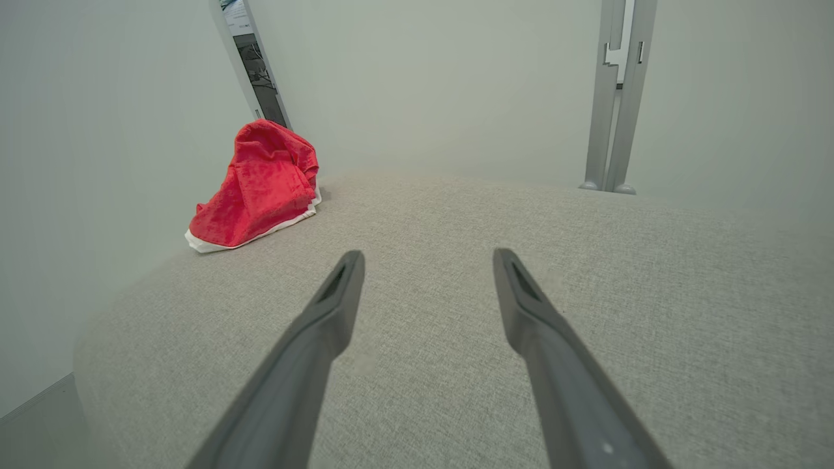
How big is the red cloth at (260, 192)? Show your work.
True size: about 18.2 cm
Edges: (230, 246), (294, 133)
Apparent size = sqrt((294 - 230)^2 + (246 - 133)^2) = 130 px
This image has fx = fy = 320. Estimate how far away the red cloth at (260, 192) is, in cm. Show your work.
Distance from the camera = focal length * true size / apparent size = 320 * 18.2 / 130 = 44.8 cm
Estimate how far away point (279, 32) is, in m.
0.958
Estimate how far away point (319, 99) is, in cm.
101.2
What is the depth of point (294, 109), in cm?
109.9
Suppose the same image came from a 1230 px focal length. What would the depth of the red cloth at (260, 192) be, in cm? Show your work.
Distance from the camera = focal length * true size / apparent size = 1230 * 18.2 / 130 = 172.2 cm
